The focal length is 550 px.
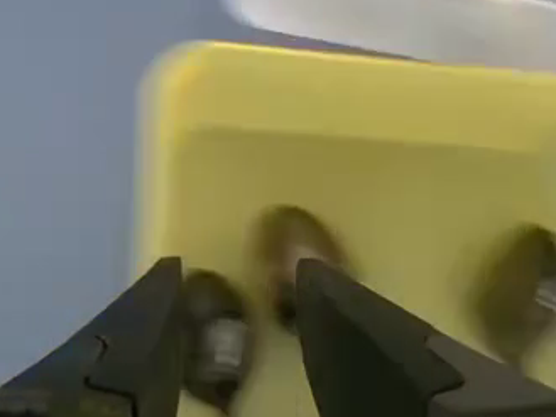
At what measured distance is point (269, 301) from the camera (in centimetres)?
22.7

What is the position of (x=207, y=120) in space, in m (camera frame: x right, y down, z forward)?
(-0.029, -0.035, 0.215)

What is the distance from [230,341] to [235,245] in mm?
42

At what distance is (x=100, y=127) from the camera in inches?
8.71

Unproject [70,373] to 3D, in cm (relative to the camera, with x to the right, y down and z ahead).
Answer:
(-2.3, 1.9, 6.0)

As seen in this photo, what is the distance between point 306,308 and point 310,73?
0.106 meters

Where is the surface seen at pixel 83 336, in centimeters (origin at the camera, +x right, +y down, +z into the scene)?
(-2.5, 1.7, 6.9)

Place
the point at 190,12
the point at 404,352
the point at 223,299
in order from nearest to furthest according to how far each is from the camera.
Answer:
the point at 404,352 → the point at 223,299 → the point at 190,12

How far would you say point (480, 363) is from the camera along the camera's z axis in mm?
70

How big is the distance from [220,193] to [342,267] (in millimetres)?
58

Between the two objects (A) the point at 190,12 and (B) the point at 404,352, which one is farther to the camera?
(A) the point at 190,12

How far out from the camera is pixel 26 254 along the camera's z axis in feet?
0.682

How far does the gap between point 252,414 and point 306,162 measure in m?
0.105

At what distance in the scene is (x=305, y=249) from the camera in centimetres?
22.5

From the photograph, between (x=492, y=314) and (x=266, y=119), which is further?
(x=492, y=314)

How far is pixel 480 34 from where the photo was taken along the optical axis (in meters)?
0.224

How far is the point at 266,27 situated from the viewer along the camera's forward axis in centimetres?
23.8

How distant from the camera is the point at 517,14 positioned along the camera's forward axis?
0.676 feet

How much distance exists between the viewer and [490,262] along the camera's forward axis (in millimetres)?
250

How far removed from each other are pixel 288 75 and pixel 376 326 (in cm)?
12.1

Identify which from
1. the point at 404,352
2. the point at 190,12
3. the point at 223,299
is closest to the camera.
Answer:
the point at 404,352

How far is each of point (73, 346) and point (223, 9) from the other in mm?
205
